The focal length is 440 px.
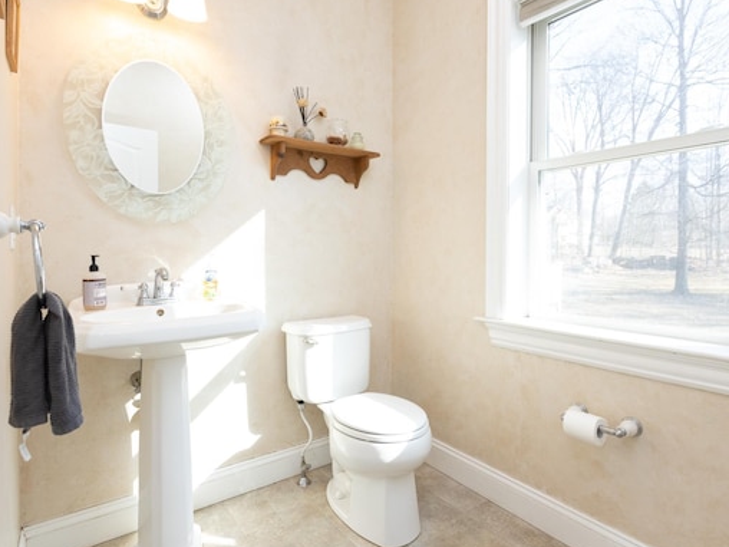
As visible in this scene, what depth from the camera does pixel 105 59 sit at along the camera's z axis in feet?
5.33

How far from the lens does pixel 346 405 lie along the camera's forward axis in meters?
1.75

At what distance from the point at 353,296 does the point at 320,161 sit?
0.71 m

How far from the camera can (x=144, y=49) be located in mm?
1697

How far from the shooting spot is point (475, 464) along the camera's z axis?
78.6 inches

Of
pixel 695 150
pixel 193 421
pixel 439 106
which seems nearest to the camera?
pixel 695 150

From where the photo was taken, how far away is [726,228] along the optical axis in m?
1.37

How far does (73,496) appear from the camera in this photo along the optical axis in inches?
61.7

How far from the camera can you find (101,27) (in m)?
1.62

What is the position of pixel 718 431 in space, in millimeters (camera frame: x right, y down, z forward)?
(1039, 465, 1277)

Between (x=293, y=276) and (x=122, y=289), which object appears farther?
(x=293, y=276)

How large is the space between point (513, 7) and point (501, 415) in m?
1.73

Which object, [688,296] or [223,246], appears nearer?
[688,296]

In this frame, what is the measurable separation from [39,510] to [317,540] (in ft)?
3.26

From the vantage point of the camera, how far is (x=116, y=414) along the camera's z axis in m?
1.65

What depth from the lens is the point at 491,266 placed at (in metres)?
1.91

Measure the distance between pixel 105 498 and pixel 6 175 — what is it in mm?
1204

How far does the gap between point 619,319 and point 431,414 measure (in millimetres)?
1025

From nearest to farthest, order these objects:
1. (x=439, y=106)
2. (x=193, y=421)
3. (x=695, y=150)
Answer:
(x=695, y=150), (x=193, y=421), (x=439, y=106)

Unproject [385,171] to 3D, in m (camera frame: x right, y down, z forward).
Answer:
(0.11, -0.56, 2.44)

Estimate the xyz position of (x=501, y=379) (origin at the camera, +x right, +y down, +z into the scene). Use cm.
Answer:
(59, 46, 189)

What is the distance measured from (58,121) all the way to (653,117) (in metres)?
2.08

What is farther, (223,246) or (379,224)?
(379,224)
